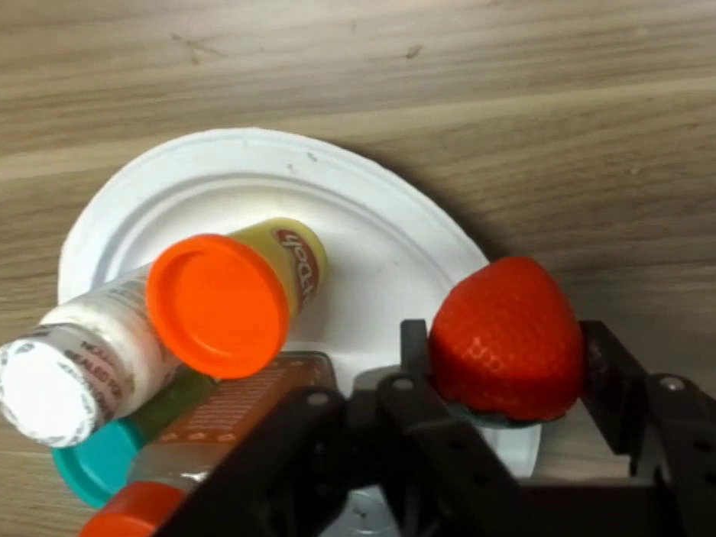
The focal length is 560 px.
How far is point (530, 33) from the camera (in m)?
0.187
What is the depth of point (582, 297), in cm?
21.1
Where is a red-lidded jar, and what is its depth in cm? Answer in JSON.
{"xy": [239, 405], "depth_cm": 20.6}
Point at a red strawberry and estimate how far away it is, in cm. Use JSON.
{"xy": [510, 329], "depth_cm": 14.7}
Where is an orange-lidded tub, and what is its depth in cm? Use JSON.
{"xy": [220, 303], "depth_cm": 19.1}
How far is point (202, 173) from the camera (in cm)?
21.3
